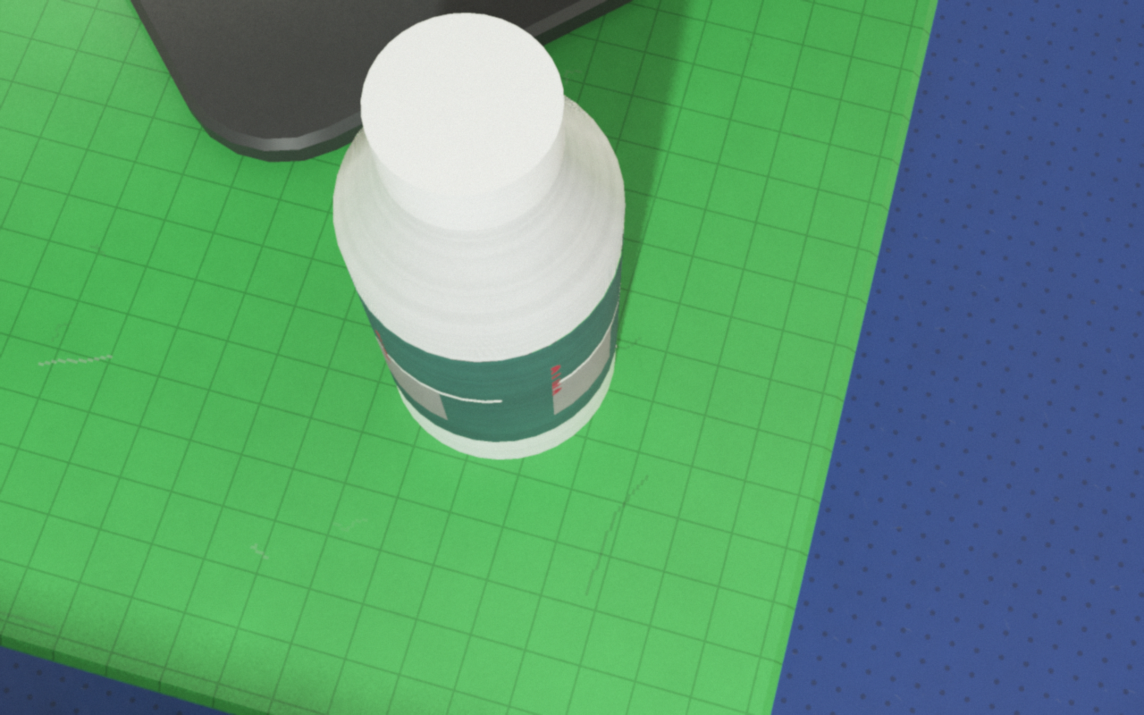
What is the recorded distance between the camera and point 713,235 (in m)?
0.34

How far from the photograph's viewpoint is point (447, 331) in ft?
0.80

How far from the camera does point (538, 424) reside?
0.30 meters

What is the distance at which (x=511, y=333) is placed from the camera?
9.67 inches

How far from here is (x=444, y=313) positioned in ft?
0.79

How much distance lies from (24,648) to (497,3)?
0.18 meters

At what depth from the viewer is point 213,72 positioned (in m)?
0.34

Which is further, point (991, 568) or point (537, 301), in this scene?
point (991, 568)

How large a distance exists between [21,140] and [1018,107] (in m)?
0.92

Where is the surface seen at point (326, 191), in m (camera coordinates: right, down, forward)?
(-0.057, -0.038, 0.343)

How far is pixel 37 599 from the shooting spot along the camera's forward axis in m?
0.31

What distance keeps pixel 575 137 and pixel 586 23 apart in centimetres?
12.2

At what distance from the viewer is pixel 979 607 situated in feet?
3.32

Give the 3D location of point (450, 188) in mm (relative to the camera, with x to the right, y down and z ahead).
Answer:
(-18, -25, 215)

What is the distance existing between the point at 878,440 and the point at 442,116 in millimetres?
869

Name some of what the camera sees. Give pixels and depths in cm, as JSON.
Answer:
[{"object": "bottle", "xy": [483, 236], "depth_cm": 23.0}]

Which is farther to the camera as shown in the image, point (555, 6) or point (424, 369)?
point (555, 6)

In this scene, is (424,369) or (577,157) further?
(424,369)
